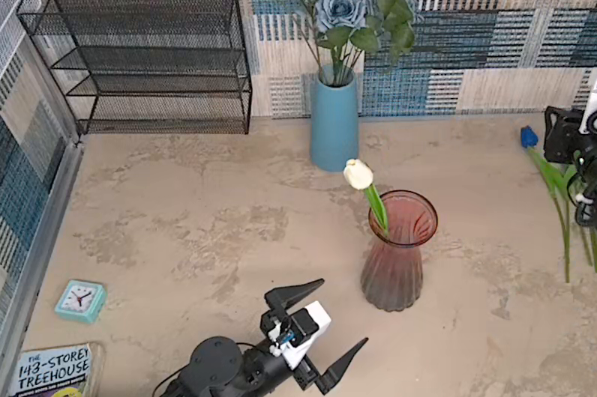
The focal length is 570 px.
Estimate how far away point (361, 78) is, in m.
1.207
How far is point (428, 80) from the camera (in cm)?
122.2
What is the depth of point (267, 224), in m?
1.068
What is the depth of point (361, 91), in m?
1.239
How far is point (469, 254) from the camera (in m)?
1.030
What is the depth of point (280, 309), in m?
0.716
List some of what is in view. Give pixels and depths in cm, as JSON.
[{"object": "black wire shelf rack", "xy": [133, 49], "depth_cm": 112.9}]
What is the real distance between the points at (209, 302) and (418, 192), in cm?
40.5
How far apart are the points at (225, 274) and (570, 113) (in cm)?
61.7
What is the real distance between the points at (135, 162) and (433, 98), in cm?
65.2
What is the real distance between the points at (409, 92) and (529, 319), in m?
0.538
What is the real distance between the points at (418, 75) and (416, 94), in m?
0.050
